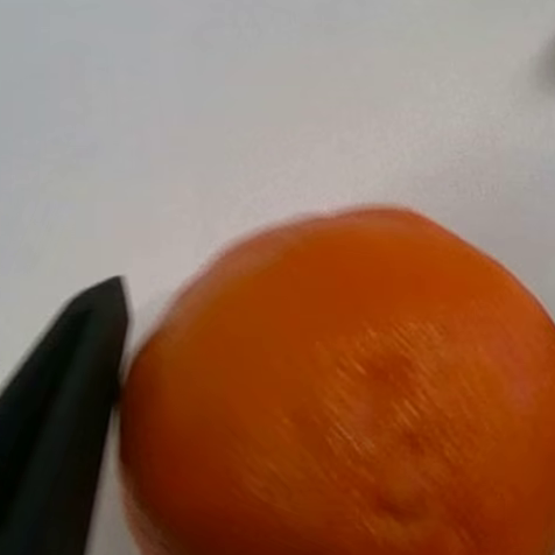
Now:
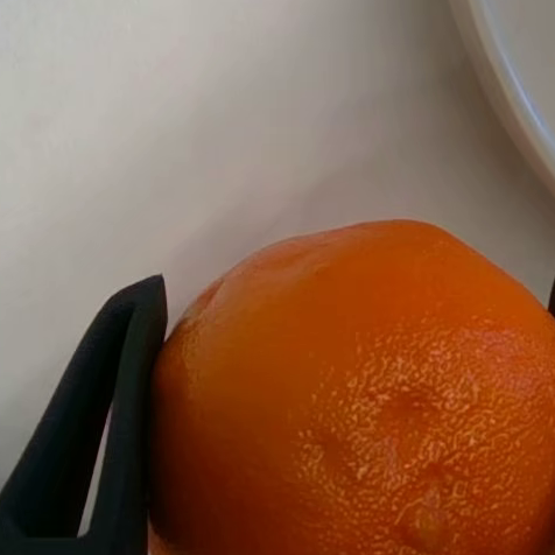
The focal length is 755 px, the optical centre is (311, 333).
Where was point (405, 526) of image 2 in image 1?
moved
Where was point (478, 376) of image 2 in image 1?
moved
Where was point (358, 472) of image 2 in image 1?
moved
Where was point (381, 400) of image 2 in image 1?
moved
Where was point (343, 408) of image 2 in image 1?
moved
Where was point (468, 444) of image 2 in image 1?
moved
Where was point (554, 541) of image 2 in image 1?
on the gripper
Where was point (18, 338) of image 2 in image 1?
out of view
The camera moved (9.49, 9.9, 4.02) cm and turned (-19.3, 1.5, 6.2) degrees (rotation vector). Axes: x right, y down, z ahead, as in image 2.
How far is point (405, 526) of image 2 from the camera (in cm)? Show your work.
Same point in image 1: it moved, so can't triangulate
Depth ≈ 8.7 cm
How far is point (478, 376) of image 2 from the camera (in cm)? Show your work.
Same point in image 1: it moved, so can't triangulate
Depth ≈ 9.3 cm
